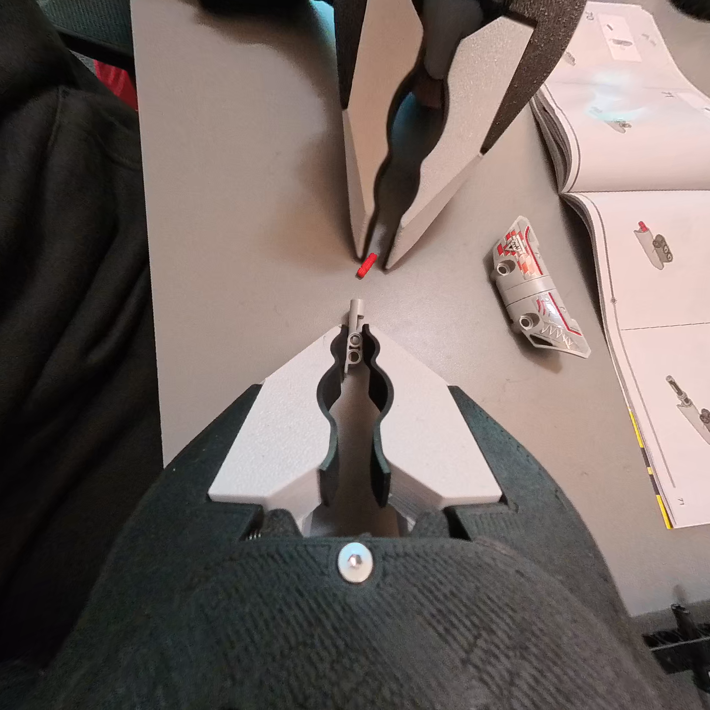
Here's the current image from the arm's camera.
Question: Judging from the image, how far is the red pin at pixel 365,265 from the surface at 338,704? I need it in mm.
Answer: 157

Question: If I'm looking through this camera, how far away is the printed grey curved panel at pixel 538,292? I need it in mm.
Answer: 156

Question: How far into the scene is the surface at 433,160, counting from the camera? I need it in mm.
Answer: 134

Question: For this image, is the camera closer to the red pin at pixel 365,265 or not, when compared with the surface at 338,704?
Answer: no

Question: Tell me how far it is between the instruction booklet at pixel 661,307 and the surface at 319,445. I need it in mm.
Answer: 214

Question: Is the instruction booklet at pixel 661,307 nearer to the camera than the surface at 635,2, or the other way round?
Answer: instruction booklet at pixel 661,307

